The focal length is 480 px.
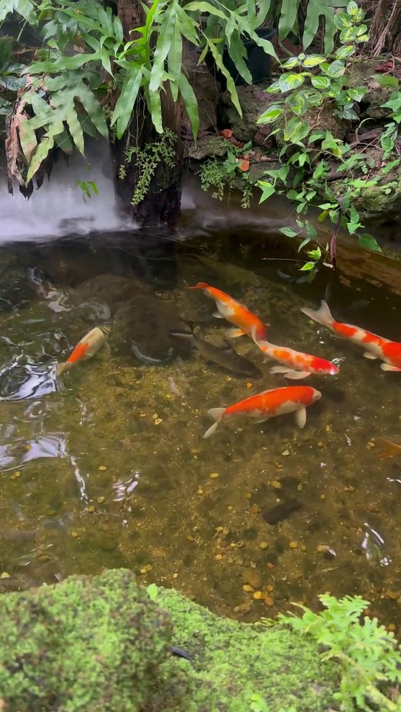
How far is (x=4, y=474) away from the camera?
287 cm

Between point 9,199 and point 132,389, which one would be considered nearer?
point 132,389

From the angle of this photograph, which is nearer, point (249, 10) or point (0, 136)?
point (249, 10)

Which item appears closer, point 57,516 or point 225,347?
point 57,516

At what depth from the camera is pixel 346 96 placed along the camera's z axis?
4.04m

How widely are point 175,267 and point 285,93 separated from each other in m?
2.03

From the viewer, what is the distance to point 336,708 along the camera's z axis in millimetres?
1059

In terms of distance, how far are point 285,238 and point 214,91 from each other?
1651 mm

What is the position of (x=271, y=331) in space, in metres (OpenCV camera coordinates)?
(0.59, -0.20, 3.95)

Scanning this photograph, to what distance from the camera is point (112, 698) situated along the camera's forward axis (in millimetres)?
882

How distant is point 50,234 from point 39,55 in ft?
5.47

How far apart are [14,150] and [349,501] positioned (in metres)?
3.66

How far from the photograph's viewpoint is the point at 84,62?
381 centimetres

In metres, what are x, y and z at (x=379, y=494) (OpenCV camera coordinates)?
(1.06, 0.82, 2.85)

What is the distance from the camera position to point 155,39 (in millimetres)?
3754

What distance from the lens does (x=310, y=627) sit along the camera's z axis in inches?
49.5

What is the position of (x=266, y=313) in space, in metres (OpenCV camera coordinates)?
(0.57, -0.37, 4.14)

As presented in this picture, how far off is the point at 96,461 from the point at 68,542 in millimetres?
541

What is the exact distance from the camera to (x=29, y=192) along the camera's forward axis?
4.23 metres

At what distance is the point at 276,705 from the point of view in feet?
3.49

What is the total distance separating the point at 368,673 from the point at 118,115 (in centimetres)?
375

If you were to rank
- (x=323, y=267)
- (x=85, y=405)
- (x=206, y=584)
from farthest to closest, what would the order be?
(x=323, y=267) > (x=85, y=405) > (x=206, y=584)

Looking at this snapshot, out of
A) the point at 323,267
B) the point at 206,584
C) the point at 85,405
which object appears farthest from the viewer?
the point at 323,267
